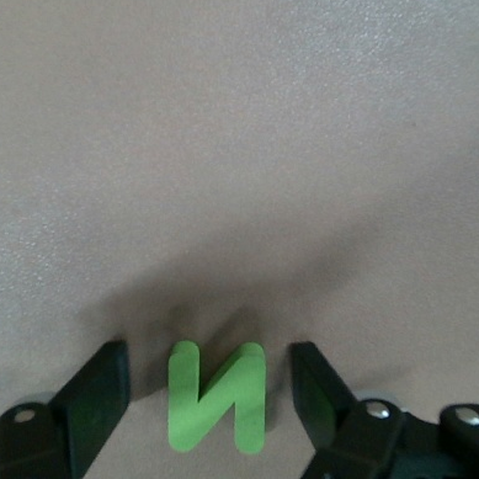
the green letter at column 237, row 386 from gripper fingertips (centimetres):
2.2
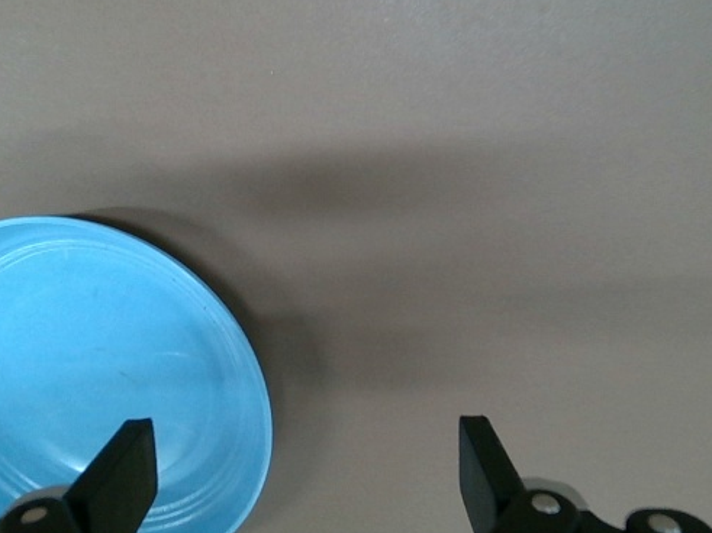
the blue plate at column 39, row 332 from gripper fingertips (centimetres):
18.8
